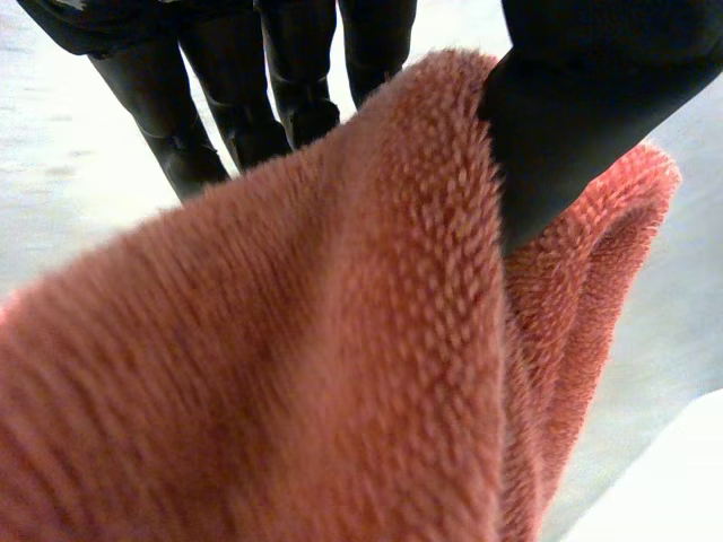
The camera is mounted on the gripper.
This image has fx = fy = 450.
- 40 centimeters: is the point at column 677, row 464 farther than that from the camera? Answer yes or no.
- Yes
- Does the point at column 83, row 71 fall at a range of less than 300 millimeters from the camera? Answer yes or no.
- No
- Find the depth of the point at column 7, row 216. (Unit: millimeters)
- 549 millimeters from the camera.
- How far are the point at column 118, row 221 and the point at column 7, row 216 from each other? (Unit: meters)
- Close to 0.123 meters.
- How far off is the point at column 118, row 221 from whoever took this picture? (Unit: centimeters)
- It's about 59.0 centimeters away.
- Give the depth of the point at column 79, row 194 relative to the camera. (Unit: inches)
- Approximately 23.1 inches.
